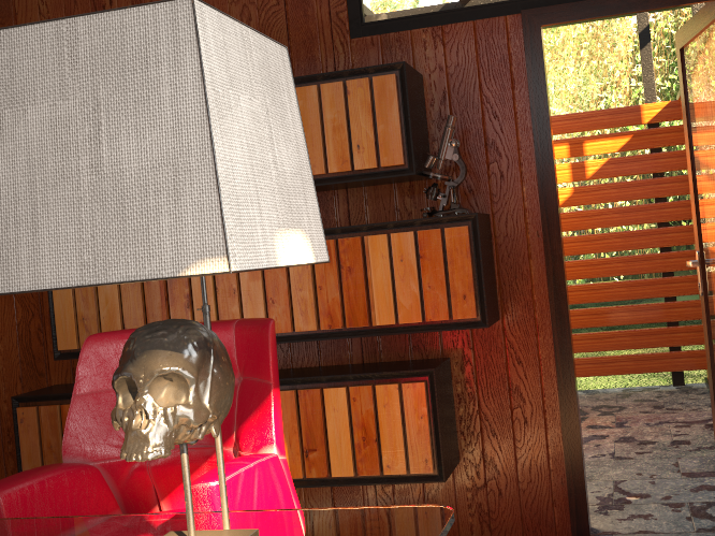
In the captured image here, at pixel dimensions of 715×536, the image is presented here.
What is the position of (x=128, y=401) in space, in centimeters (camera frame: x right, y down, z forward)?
(-26, 15, 109)

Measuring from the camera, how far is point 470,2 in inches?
137

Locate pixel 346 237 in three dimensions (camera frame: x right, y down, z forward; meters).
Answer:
(-0.04, -0.11, 3.33)

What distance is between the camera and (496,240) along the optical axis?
137 inches

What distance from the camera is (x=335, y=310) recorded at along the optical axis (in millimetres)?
3318

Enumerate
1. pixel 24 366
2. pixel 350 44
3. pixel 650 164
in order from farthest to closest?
1. pixel 650 164
2. pixel 24 366
3. pixel 350 44

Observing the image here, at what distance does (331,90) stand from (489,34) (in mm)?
640

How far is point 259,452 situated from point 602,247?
4582mm

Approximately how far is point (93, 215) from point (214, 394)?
264mm

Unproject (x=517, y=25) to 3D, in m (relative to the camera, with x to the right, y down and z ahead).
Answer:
(0.58, -0.88, 3.42)

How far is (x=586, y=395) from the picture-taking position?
21.2ft

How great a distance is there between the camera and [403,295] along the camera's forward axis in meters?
3.25

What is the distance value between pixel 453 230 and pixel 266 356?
998mm

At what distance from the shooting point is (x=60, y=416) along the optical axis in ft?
11.9

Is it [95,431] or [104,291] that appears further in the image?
[104,291]

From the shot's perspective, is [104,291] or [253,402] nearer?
[253,402]

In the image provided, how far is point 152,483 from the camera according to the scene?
2.62 m

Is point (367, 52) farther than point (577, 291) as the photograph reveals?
No

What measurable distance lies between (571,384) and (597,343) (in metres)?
3.26

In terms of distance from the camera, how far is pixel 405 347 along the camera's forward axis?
11.8 feet

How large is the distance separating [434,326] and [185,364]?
223 cm

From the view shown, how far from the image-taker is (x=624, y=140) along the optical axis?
21.1 ft

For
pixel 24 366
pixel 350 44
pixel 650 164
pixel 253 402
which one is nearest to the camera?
pixel 253 402
